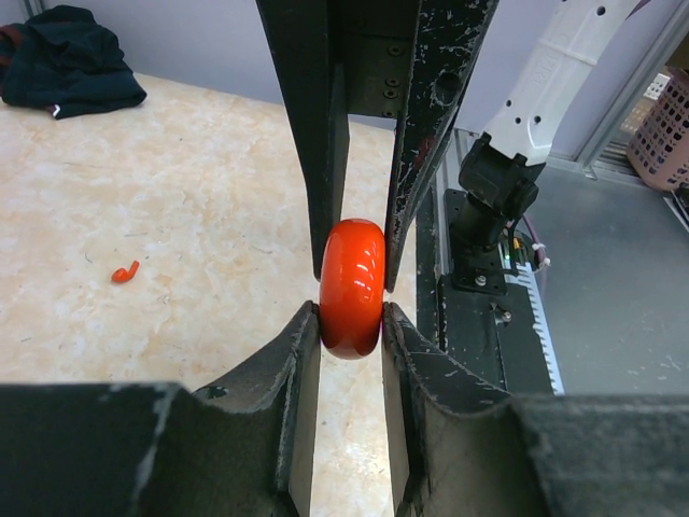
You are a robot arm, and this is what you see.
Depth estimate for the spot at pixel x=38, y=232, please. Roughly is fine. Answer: 45 cm
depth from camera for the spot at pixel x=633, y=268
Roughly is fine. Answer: 60 cm
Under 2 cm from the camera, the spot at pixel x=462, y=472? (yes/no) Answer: No
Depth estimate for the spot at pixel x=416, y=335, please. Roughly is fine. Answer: 12 cm
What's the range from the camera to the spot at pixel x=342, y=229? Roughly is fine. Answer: 14 cm
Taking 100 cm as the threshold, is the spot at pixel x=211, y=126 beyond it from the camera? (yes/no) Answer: No
